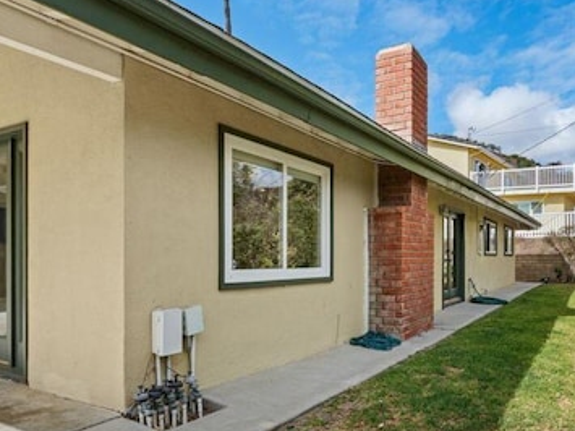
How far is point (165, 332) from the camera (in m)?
3.90
